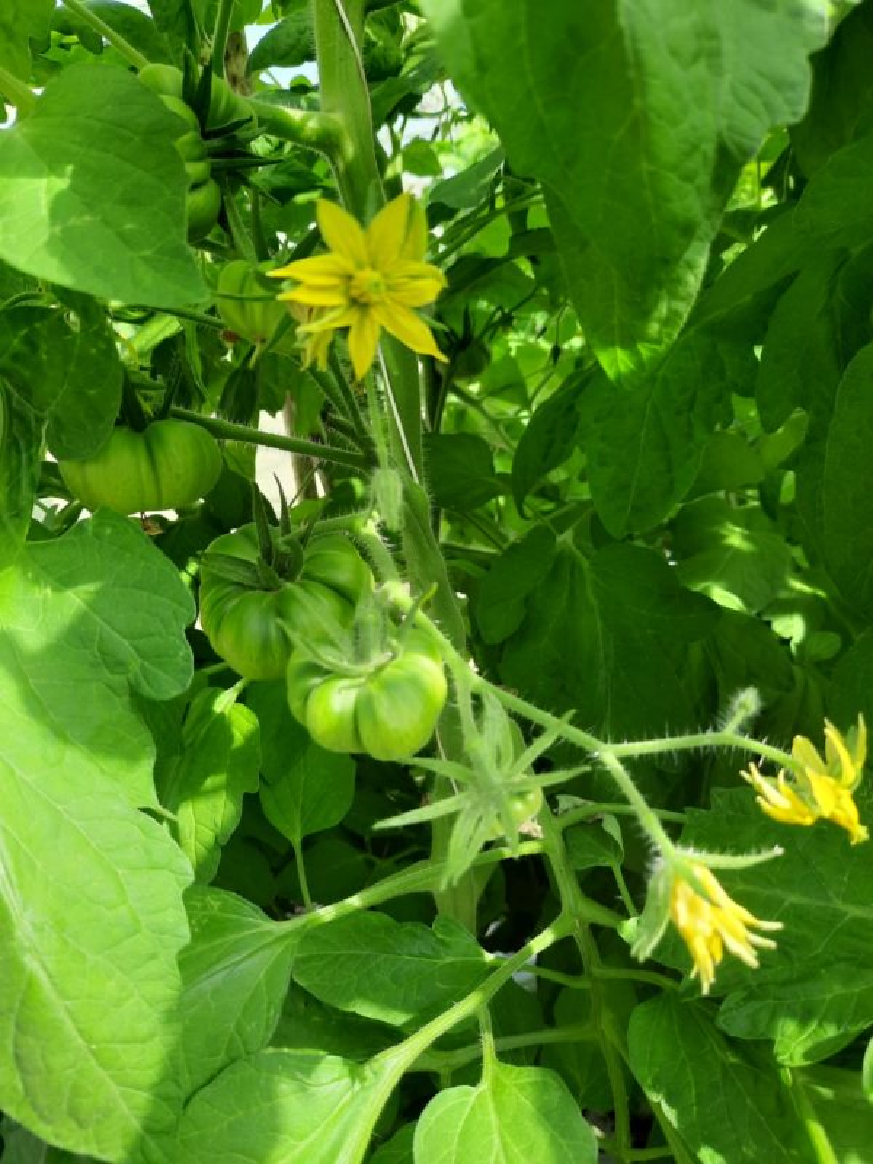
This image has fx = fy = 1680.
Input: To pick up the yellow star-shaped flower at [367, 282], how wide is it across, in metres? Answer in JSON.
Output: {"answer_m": 0.035}
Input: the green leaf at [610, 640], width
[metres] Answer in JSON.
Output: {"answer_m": 0.053}
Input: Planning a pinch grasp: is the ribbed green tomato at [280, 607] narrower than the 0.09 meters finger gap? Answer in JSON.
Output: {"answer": true}
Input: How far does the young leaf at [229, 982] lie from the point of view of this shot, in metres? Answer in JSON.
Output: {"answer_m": 0.396}
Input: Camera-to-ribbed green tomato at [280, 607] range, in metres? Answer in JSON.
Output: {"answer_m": 0.372}
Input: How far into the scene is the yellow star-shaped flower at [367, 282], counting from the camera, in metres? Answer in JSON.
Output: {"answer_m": 0.320}
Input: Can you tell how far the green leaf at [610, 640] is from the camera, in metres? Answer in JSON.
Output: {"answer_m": 0.485}
